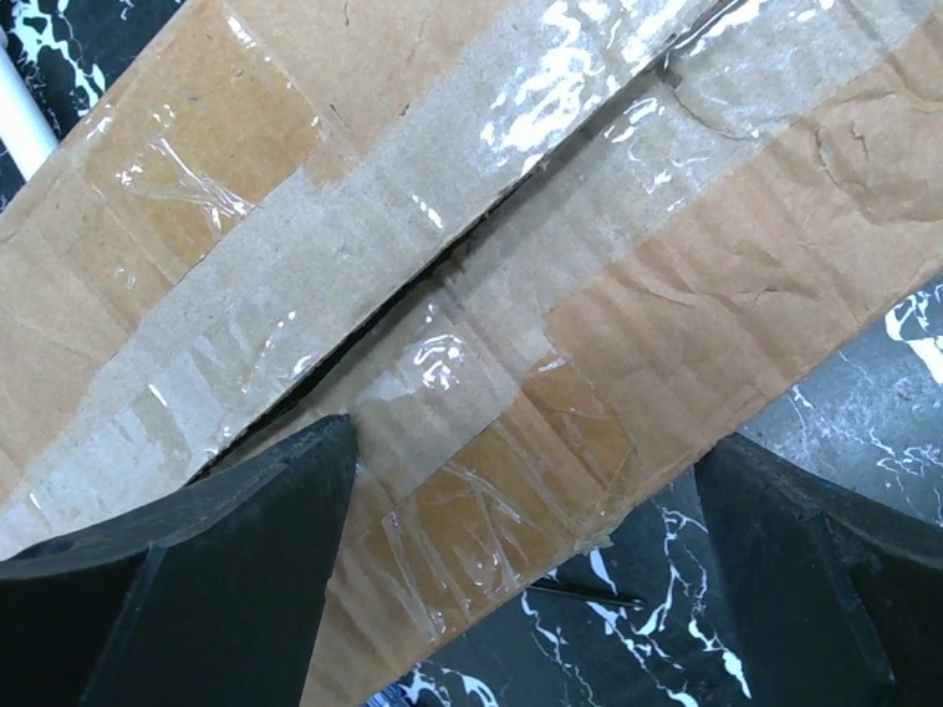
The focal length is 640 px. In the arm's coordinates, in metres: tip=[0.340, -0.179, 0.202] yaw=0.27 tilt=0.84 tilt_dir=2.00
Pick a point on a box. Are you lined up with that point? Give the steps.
Box: at (716, 249)
Spot straight below the gripper: (523, 435)
Offset right in the image ≈ 0.041 m
Offset up in the image ≈ 0.039 m
Image right, in the arm's axes = (cos(yaw), sin(yaw)) = (cos(0.27), sin(0.27)) = (0.964, 0.267)
Image up, in the arm's axes = (-sin(yaw), cos(yaw)) = (-0.267, 0.964)
Move = offset right × image right + offset up × image up = 0.041 × (0.964, 0.267) + 0.039 × (-0.267, 0.964) = (0.029, 0.049) m
Target = tip + move = (0.340, -0.179) + (0.029, 0.049) = (0.369, -0.130) m
Distance to move = √(0.029² + 0.049²) = 0.057 m
Lined up (within 0.02 m)? 0.057 ≥ 0.02, so no
